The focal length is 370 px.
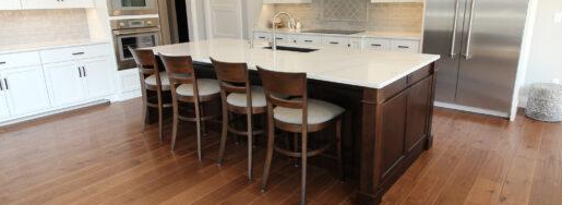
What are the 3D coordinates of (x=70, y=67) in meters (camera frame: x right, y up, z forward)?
(-2.65, 0.45, 4.71)

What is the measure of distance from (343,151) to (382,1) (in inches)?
109

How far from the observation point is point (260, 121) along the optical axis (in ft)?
11.4

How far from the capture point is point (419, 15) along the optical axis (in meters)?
4.97

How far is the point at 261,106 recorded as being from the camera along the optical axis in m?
2.76

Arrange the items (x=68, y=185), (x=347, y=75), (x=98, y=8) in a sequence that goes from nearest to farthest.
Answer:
(x=347, y=75) → (x=68, y=185) → (x=98, y=8)

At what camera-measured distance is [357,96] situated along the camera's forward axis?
2.62m

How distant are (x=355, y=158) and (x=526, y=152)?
65.8 inches

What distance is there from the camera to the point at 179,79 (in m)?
3.14

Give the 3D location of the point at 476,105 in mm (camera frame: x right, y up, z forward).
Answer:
(2308, -31, 4324)

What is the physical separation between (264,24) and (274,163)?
3.70 meters

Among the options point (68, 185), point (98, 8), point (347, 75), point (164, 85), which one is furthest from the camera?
point (98, 8)

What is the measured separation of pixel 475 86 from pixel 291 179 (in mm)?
2708

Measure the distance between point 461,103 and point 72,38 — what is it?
204 inches

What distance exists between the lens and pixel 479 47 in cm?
410

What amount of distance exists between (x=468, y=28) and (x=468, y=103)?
89cm

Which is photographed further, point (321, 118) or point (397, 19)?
point (397, 19)

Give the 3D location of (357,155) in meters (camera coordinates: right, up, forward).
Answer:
(0.57, -0.40, 2.77)

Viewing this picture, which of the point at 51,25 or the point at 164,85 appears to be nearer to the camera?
the point at 164,85

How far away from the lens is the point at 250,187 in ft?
9.07

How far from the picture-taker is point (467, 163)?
121 inches

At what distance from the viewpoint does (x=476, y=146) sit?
339 centimetres

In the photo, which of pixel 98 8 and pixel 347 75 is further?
pixel 98 8
